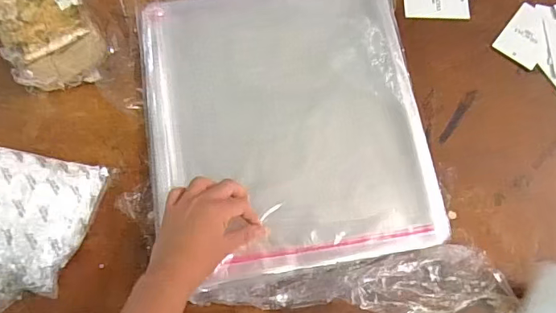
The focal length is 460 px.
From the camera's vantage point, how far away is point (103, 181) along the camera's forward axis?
56.1 centimetres

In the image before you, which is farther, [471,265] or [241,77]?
[241,77]

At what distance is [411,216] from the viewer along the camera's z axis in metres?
0.537

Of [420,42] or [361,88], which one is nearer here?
[361,88]

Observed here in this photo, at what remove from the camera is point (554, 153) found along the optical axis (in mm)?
583

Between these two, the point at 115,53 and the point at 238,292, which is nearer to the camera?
the point at 238,292

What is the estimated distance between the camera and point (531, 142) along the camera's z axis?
58.5 centimetres

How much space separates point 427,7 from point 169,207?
442 millimetres

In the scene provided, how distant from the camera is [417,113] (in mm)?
574

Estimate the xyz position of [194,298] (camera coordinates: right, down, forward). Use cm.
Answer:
(-9.4, 15.9, 52.5)

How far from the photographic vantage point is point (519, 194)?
56.7cm

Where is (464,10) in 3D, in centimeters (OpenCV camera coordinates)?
(26.2, -20.5, 64.4)

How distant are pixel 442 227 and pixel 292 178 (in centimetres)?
18.3

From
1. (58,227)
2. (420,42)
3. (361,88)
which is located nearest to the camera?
(58,227)

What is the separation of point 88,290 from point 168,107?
0.765 feet

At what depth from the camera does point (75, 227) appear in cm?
52.3

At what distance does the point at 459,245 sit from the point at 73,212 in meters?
0.441

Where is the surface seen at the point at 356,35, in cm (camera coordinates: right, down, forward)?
(9.6, -14.9, 56.9)

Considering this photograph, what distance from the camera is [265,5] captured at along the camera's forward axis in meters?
0.589

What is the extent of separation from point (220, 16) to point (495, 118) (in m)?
0.379

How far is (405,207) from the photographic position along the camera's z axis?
54.1 centimetres

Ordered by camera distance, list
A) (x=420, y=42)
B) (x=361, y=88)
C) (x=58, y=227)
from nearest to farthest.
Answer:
(x=58, y=227)
(x=361, y=88)
(x=420, y=42)

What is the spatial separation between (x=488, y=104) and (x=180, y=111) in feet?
1.300
